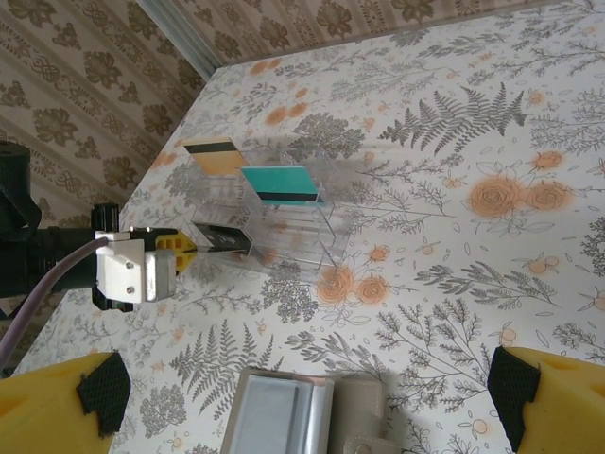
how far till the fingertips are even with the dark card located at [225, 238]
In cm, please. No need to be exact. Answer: 33 centimeters
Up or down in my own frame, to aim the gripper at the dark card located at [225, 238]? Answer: down
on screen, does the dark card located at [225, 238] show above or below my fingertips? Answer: above
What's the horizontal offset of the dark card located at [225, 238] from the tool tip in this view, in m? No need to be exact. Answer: 0.10 meters left
